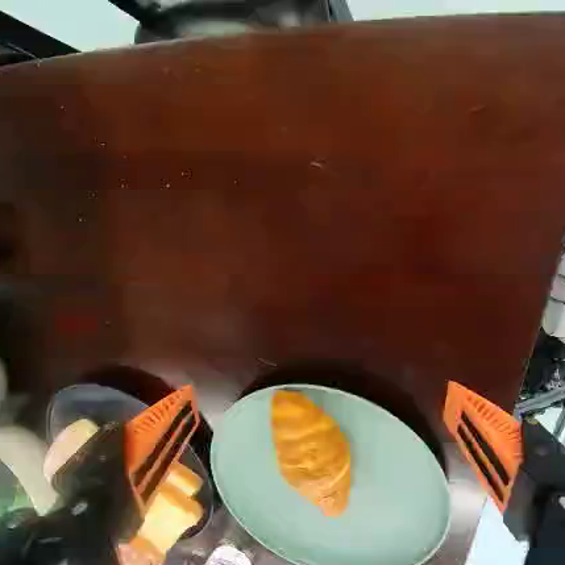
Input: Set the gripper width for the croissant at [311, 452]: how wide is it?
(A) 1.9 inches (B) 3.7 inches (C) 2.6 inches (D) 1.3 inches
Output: C
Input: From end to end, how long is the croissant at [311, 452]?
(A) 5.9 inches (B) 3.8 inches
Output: B
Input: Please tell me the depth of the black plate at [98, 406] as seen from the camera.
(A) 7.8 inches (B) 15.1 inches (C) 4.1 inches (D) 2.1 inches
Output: B
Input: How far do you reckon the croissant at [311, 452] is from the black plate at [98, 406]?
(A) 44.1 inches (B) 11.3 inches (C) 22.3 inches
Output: B
